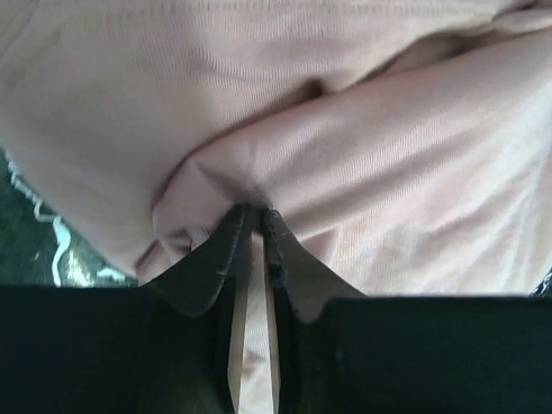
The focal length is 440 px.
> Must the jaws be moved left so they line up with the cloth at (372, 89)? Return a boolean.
false
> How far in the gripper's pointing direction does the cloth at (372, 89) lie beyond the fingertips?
about 0.022 meters
